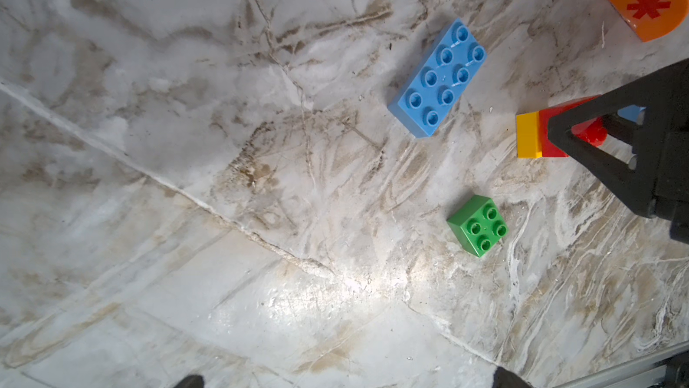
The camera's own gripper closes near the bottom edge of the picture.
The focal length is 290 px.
does the yellow brick at <529, 149> fall within 31 centimeters of gripper tips
Options: Yes | No
Yes
How much lateral travel brings the tool tip in line with the green brick at <477, 223>?
Options: right 9.4 centimeters | left 9.4 centimeters
right 9.4 centimeters
How far ahead, along the approach direction, is the green brick at <477, 223> from the gripper fingers?
Options: 44.0 centimeters | 12.9 centimeters | 29.2 centimeters | 19.4 centimeters
12.9 centimeters
